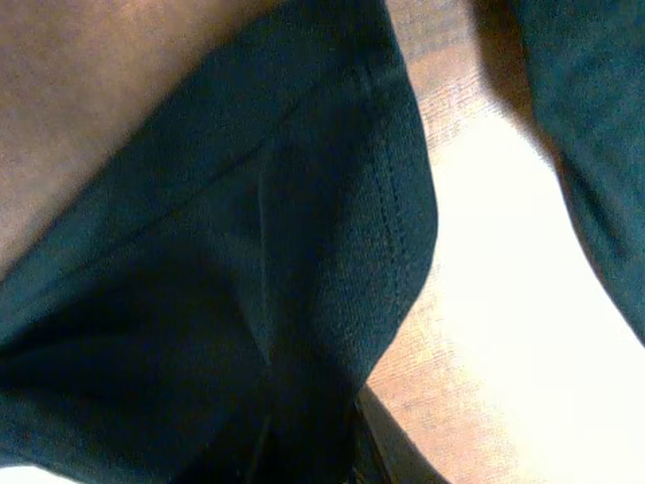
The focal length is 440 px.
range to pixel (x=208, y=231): 15.4cm
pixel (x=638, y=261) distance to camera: 15.5cm
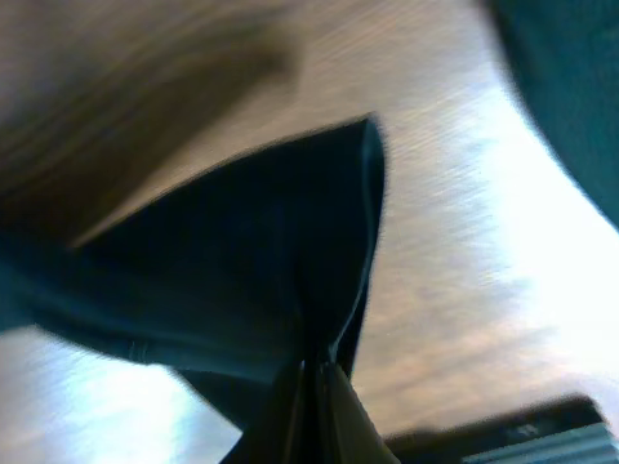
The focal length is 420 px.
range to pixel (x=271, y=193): 21.3cm
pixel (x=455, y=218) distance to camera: 23.3cm
